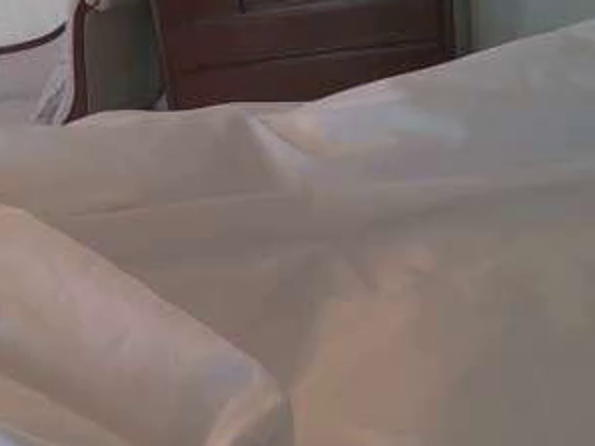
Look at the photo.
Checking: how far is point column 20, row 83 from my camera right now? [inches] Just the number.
148.8

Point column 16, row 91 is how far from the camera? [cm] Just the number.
378.7

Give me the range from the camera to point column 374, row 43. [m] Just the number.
2.903

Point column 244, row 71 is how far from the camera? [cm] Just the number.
308.4

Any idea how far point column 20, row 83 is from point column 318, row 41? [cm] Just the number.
164.5

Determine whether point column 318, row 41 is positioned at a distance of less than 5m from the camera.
yes

